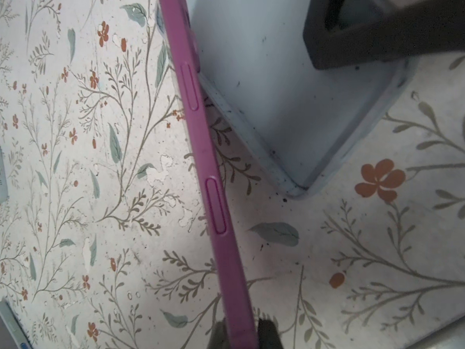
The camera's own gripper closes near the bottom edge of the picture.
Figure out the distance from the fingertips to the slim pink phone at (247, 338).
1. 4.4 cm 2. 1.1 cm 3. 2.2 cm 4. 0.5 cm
3. 2.2 cm
